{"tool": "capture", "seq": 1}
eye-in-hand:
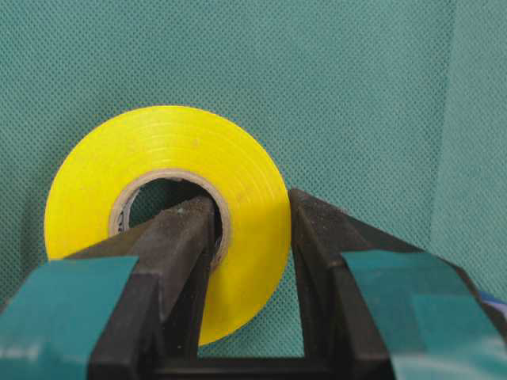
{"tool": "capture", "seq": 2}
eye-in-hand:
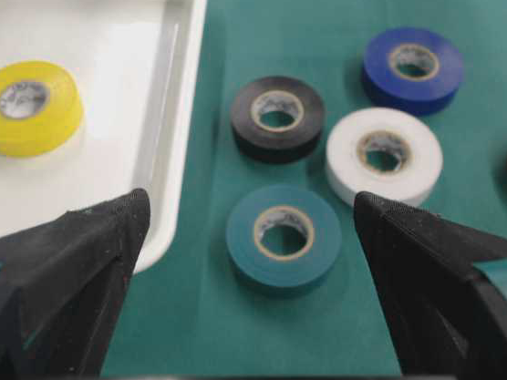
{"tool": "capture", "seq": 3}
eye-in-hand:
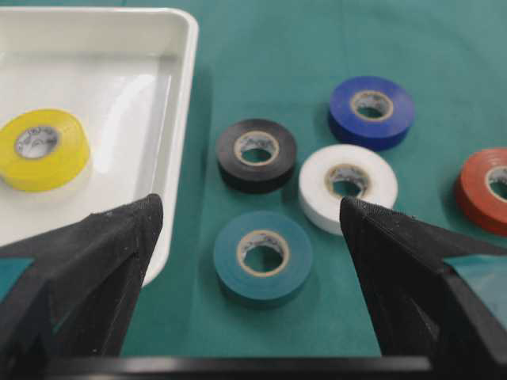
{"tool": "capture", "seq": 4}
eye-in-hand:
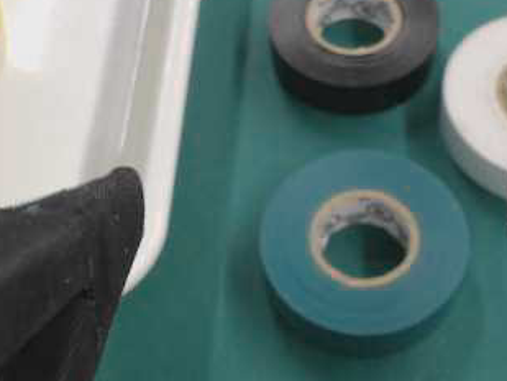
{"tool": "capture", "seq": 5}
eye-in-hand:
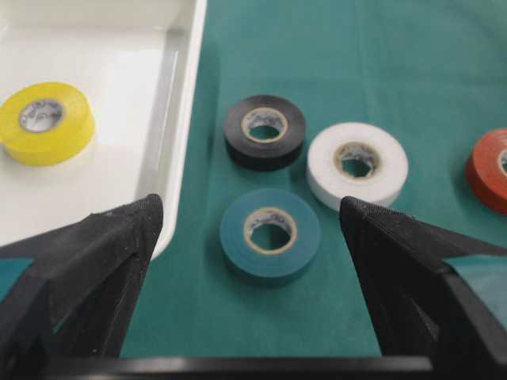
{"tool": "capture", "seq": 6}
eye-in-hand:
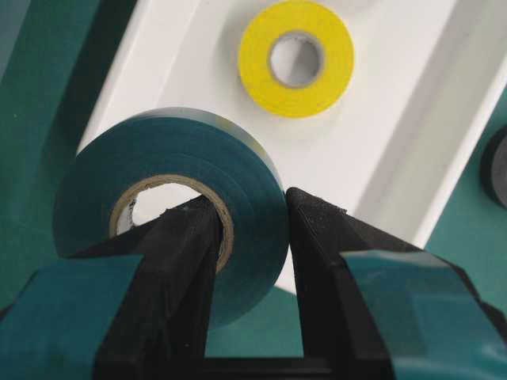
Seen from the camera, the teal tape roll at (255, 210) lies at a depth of 15 cm.
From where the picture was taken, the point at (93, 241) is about 15 cm away.
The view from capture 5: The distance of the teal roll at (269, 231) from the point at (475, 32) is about 31 cm.
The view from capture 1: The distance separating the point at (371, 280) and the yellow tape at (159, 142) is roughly 7 cm.
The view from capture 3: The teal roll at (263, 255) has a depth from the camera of 38 cm.
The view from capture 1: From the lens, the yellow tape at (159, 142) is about 14 cm away.
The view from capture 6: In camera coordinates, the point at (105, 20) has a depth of 34 cm.
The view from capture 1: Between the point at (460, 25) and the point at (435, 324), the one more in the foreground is the point at (435, 324).
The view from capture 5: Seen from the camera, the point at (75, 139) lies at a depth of 40 cm.
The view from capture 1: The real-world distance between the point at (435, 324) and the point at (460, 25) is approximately 13 cm.
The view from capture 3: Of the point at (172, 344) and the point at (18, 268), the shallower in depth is the point at (18, 268).
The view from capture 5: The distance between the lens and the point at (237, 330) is 33 cm.
